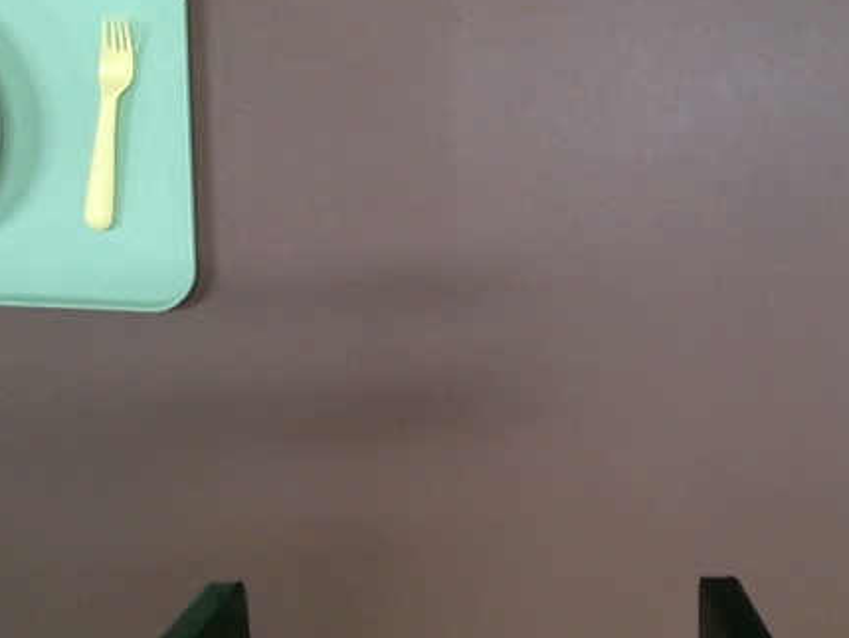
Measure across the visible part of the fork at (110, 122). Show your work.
True size ≈ 15.9 cm
Opposite edges: (100, 230), (120, 19)
Size in pixels = √((120 − 100)² + (230 − 19)²) = 212 px
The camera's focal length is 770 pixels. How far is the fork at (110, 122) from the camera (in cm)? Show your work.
Depth = focal length × true size ÷ size in pixels = 770 × 15.9 ÷ 212 = 57.8 cm
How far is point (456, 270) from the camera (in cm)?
59.1
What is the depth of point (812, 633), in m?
0.635
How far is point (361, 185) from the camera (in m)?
0.582
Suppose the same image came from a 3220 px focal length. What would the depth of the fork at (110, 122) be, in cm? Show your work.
Depth = focal length × true size ÷ size in pixels = 3220 × 15.9 ÷ 212 = 241.5 cm
